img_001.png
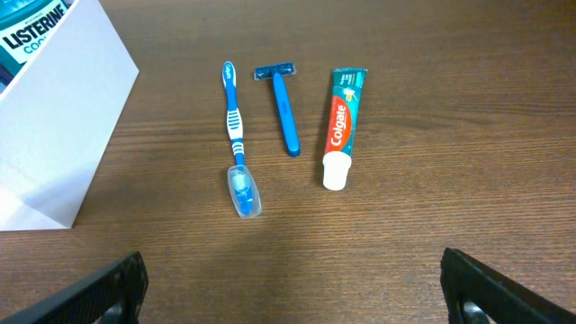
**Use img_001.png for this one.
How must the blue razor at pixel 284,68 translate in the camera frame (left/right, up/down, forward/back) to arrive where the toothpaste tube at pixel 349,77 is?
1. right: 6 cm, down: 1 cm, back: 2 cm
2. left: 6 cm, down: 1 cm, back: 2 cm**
1.

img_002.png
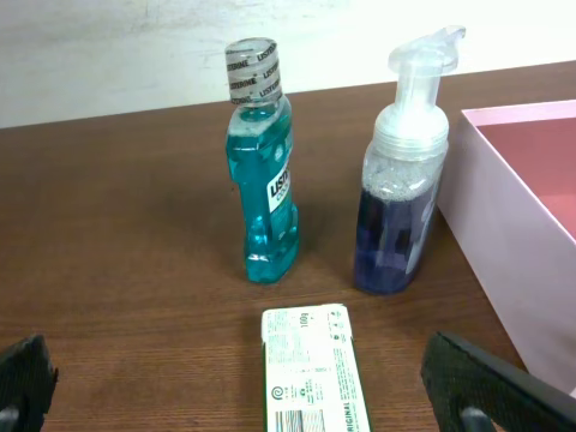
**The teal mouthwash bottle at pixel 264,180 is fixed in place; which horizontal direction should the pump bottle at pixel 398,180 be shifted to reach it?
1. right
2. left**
2.

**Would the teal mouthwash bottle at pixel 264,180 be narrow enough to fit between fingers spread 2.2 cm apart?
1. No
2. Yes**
1.

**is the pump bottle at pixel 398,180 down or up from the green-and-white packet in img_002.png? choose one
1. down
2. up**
2.

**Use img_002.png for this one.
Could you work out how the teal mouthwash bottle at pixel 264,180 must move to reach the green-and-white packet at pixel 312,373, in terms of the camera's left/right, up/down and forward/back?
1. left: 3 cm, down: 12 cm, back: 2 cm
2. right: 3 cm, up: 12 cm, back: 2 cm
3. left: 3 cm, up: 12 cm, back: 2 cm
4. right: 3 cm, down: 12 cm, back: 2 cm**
4.

